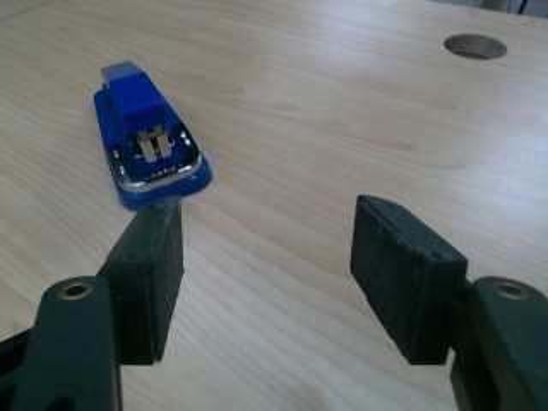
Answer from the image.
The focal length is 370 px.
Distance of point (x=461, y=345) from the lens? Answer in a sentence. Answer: Point (x=461, y=345) appears at a camera distance of 7.3 cm.
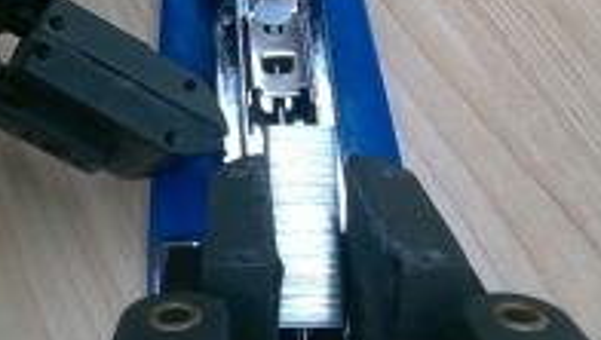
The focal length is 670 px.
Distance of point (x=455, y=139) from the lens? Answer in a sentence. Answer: Point (x=455, y=139) appears at a camera distance of 16.4 cm.
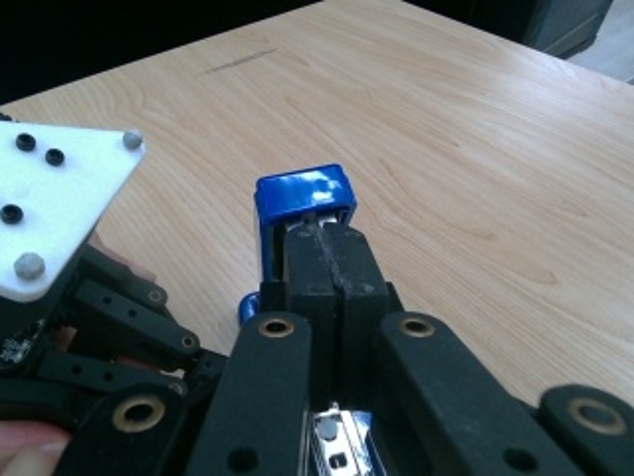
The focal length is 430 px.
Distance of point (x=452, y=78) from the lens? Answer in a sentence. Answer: Point (x=452, y=78) appears at a camera distance of 40.4 cm.
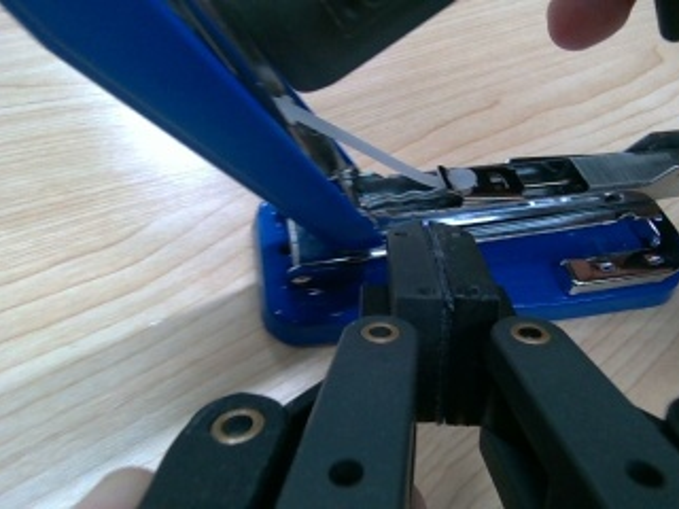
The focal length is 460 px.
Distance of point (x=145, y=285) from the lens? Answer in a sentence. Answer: Point (x=145, y=285) appears at a camera distance of 13.4 cm.
